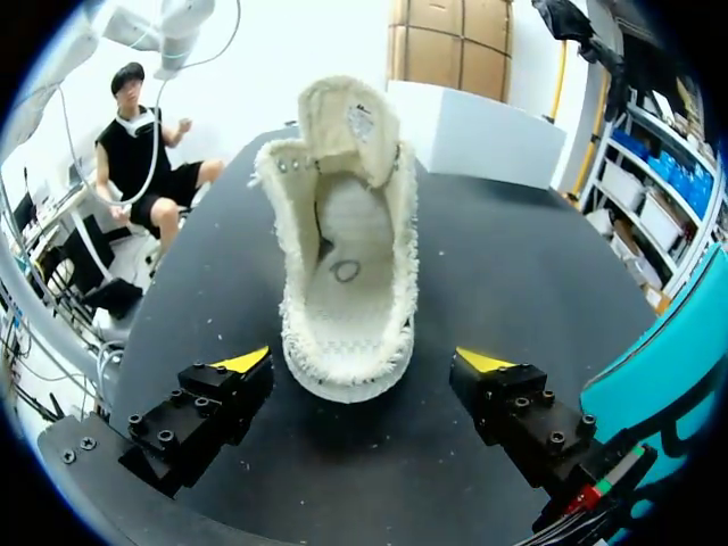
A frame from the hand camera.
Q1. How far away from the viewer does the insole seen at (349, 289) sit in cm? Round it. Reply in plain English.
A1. 17cm, roughly.

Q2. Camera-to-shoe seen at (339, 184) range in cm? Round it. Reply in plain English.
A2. Around 19cm.

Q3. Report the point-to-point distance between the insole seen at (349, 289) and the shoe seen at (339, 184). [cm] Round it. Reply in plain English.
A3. I get 9cm.

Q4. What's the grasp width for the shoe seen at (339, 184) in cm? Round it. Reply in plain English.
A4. Looks like 7cm.

